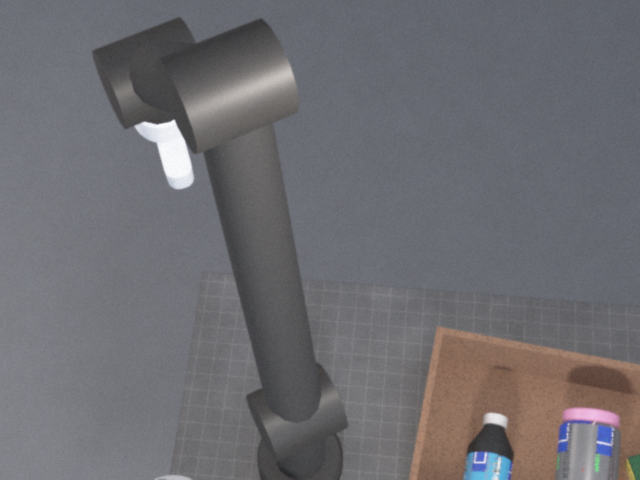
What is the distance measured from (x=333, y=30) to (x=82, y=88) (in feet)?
1.828

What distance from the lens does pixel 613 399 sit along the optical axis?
149.5cm

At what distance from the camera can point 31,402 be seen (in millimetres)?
2162

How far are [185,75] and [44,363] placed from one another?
4.691ft

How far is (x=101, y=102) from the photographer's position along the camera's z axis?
248.9 centimetres

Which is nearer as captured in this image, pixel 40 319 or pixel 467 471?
pixel 467 471

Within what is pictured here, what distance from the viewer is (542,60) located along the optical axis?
2.533 m

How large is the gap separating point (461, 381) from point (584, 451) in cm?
19.7

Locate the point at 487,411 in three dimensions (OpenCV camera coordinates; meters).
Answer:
(0.212, 0.217, 1.488)

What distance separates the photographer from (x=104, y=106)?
8.150 feet

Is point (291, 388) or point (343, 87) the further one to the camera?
point (343, 87)

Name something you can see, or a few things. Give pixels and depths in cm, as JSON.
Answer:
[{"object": "bottle", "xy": [490, 451], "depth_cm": 140.4}]

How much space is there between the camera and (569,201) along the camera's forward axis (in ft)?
7.745

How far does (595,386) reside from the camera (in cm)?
150.0

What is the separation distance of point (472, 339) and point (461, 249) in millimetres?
862

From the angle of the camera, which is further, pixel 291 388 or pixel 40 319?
pixel 40 319

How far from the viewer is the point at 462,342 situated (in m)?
1.471

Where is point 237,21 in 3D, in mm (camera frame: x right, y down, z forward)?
(-182, -481, 2593)
